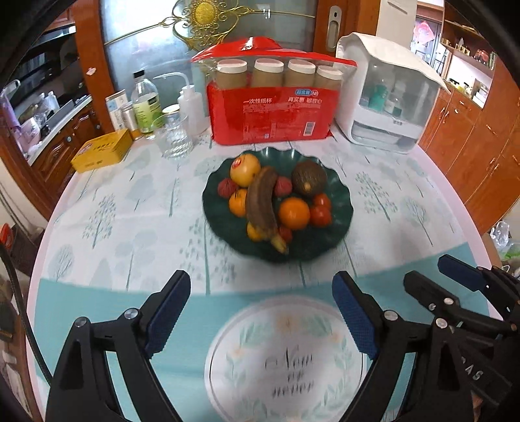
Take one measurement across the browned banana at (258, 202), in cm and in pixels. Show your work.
Actual span ≈ 3.5 cm
Endpoints: (245, 202), (272, 203)
Span in pixels = √((272 − 245)² + (203 − 202)²) = 27 px
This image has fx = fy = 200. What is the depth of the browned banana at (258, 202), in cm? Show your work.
Depth = focal length × actual span ÷ span in pixels = 200 × 3.5 ÷ 27 = 25.9 cm
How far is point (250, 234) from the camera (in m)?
0.273
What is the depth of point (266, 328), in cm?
21.9
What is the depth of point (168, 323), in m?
0.081
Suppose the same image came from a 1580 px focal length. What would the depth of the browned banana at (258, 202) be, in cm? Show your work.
Depth = focal length × actual span ÷ span in pixels = 1580 × 3.5 ÷ 27 = 204.8 cm
